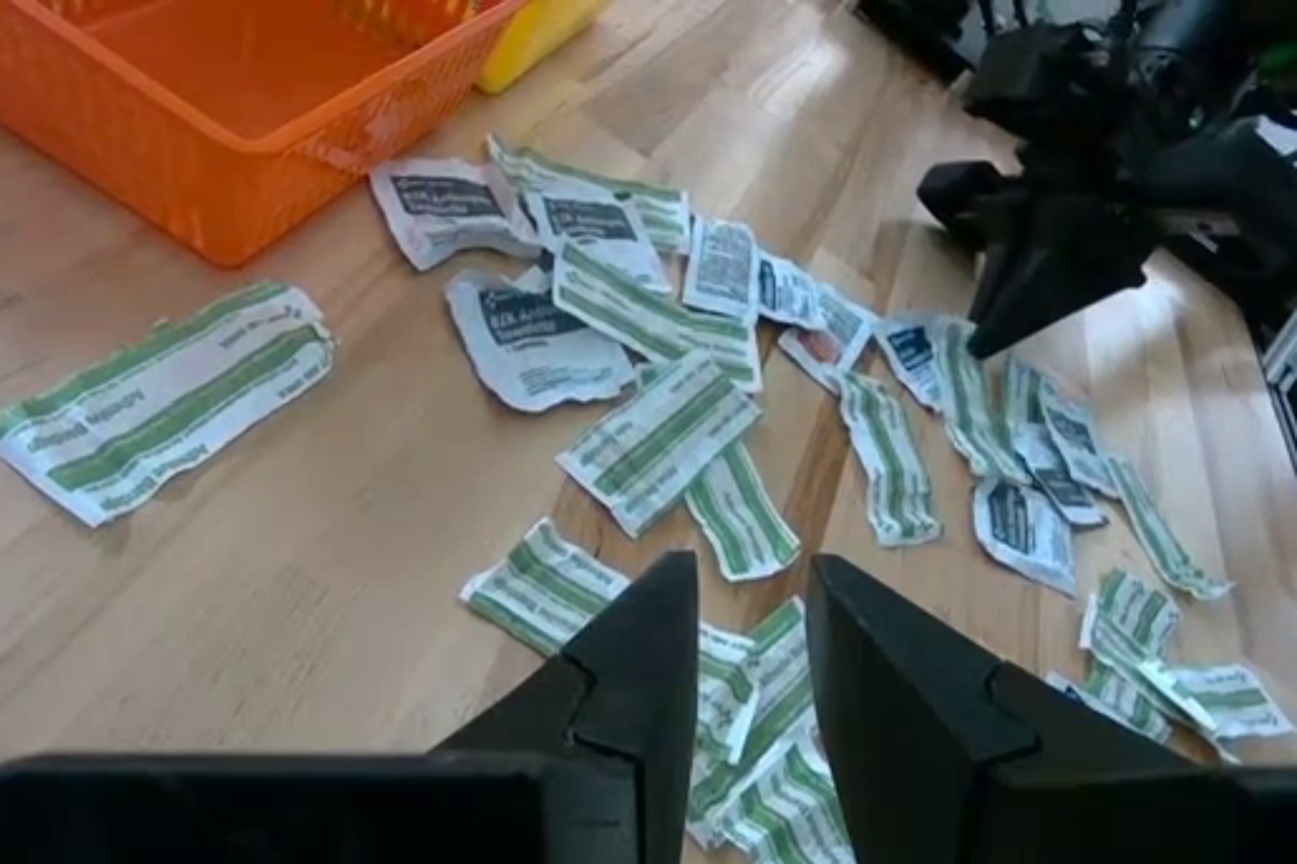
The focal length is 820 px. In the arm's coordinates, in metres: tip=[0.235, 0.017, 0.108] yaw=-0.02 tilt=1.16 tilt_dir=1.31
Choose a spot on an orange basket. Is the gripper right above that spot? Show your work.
Orange basket: pixel (81, 64)
Spot straight below the gripper: (487, 839)
Error right in the picture ≈ -0.136 m
Error up in the picture ≈ 0.125 m
Picture right, in the arm's axes = (cos(yaw), sin(yaw)) = (cos(-0.02), sin(-0.02)) = (1.000, -0.020)
Picture up, in the arm's axes = (-sin(yaw), cos(yaw)) = (0.020, 1.000)
Move = error right × picture right + error up × picture up = -0.136 × (1.000, -0.020) + 0.125 × (0.020, 1.000) = (-0.134, 0.128) m
New position = tip + move = (0.235, 0.017) + (-0.134, 0.128) = (0.101, 0.145) m
Distance to move = √((-0.134)² + 0.128²) = 0.185 m
Lined up (within 0.02 m)? 0.185 ≥ 0.02, so no
